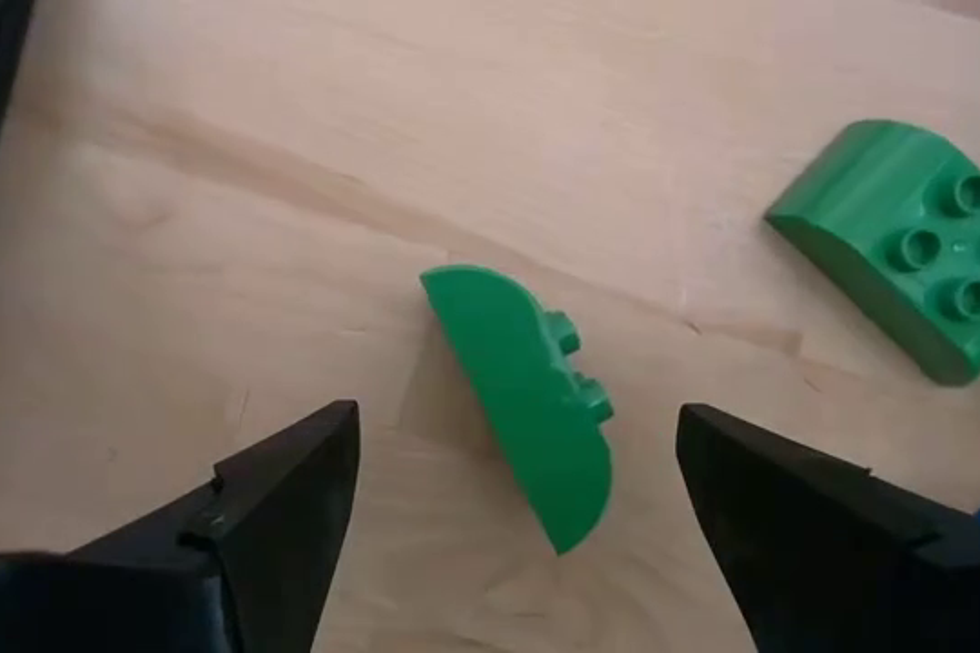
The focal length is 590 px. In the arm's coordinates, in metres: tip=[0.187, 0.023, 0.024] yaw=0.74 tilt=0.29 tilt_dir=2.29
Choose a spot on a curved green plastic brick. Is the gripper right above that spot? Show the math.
Curved green plastic brick: pixel (530, 403)
Where the gripper would land: (507, 417)
Offset right in the picture ≈ 0.006 m
Offset up in the picture ≈ 0.003 m
Picture right, in the arm's axes = (cos(yaw), sin(yaw)) = (cos(0.74), sin(0.74)) = (0.738, 0.674)
Picture up, in the arm's axes = (-sin(yaw), cos(yaw)) = (-0.674, 0.738)
Move = offset right × picture right + offset up × picture up = 0.006 × (0.738, 0.674) + 0.003 × (-0.674, 0.738) = (0.002, 0.006) m
New position = tip + move = (0.187, 0.023) + (0.002, 0.006) = (0.189, 0.029) m
Distance to move = √(0.002² + 0.006²) = 0.006 m
Lined up (within 0.02 m)? 0.006 < 0.02, so yes
